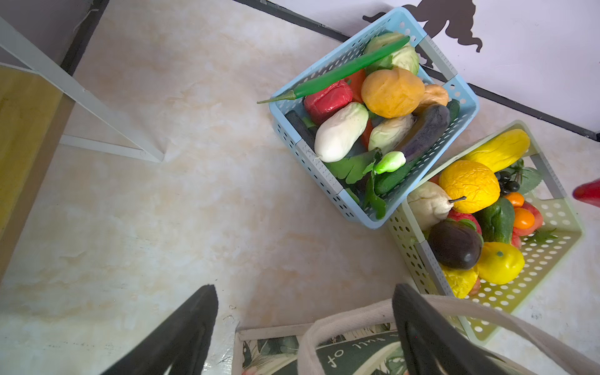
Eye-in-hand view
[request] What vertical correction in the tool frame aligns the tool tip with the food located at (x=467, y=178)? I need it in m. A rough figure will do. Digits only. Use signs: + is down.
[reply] 0.04
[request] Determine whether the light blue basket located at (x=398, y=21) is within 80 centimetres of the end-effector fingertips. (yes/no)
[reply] Yes
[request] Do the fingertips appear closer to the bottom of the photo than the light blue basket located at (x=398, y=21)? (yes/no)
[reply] Yes
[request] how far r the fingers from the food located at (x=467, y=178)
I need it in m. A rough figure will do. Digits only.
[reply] 0.31
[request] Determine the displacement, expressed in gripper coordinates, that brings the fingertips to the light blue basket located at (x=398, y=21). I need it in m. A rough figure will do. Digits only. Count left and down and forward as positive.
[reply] -0.17, -0.15, 0.37
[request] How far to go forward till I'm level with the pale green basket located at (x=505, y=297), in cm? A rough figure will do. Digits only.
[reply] 14
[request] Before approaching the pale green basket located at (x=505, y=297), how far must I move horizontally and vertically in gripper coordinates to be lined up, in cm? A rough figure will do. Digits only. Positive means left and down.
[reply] -30, 20
